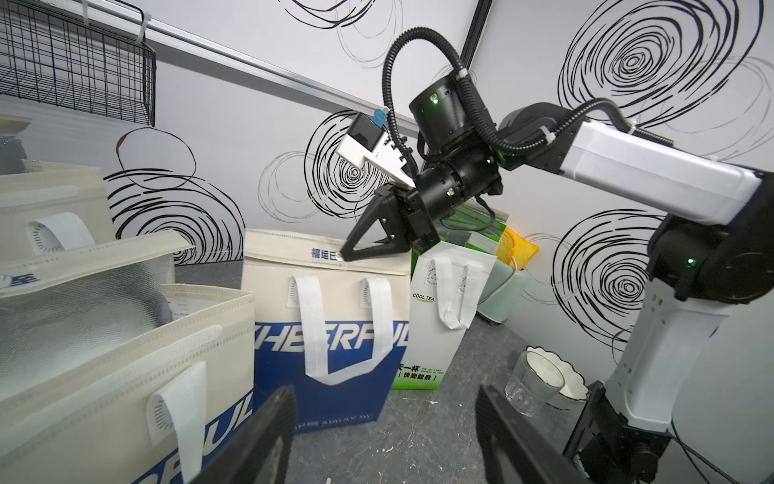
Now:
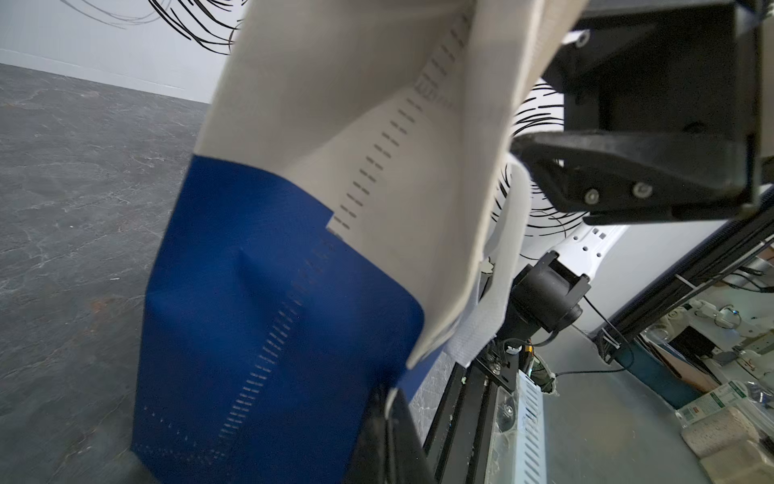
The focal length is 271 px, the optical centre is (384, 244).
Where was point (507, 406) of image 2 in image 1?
out of view
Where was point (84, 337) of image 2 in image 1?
[297, 444]
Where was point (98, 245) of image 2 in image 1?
hidden
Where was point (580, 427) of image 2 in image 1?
out of view
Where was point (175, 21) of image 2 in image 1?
[326, 209]
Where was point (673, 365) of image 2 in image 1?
out of view
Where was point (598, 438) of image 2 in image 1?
out of view
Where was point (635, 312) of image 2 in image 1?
out of view
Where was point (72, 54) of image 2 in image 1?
hidden
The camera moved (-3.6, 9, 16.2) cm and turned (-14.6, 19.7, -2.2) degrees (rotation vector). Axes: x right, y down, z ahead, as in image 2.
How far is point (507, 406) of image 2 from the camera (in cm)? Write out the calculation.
Match in image 1: out of view, so can't triangulate
Depth by eye ≈ 35.0 cm
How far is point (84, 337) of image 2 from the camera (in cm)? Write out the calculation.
Match in image 1: (297, 444)
Lens distortion: small, but non-square pixels can throw off triangulation
Depth by eye ≈ 19.4 cm
